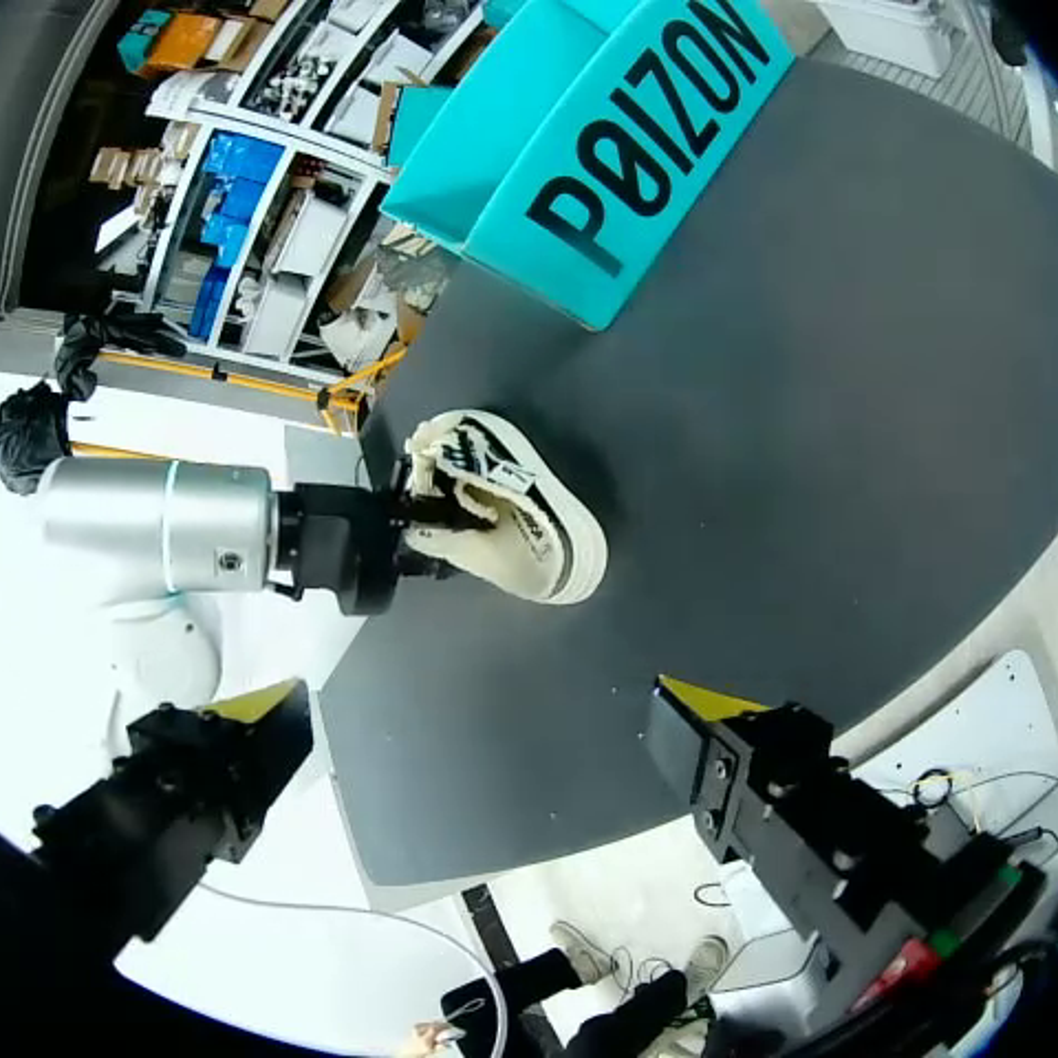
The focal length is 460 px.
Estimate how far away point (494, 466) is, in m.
0.359
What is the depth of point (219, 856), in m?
0.060
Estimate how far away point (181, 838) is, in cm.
5.0
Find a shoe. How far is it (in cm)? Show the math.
Location: (545, 545)
Edge pixels: (475, 575), (532, 446)
Size in the image = sqrt((532 - 475)^2 + (575 - 446)^2) = 141 px
Actual size: about 11.9 cm
Depth = focal length * actual size / size in the image = 460 * 11.9 / 141 = 38.8 cm
